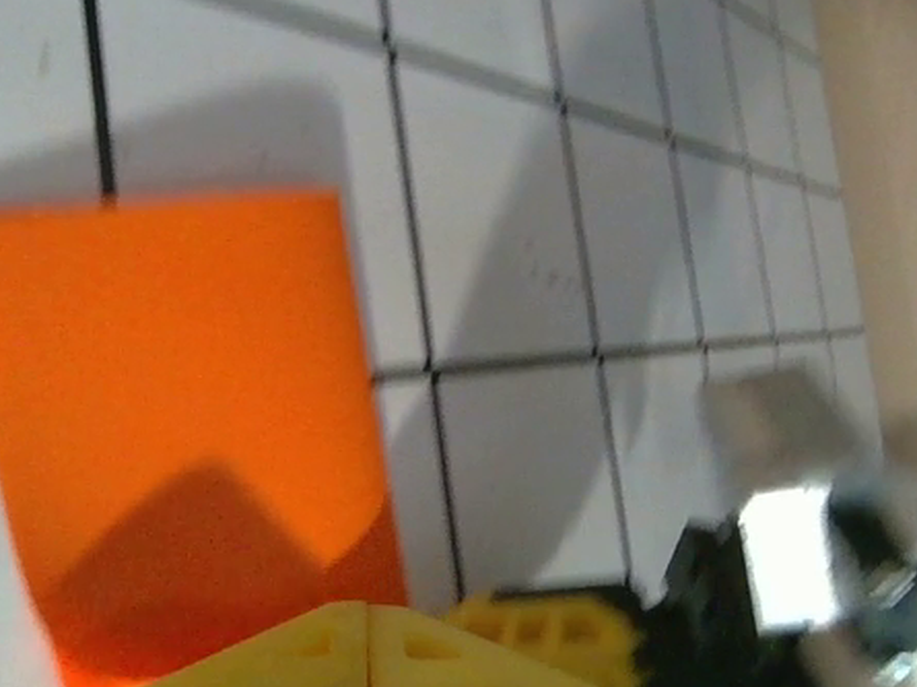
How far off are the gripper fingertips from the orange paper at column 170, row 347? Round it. Approx. 10 cm
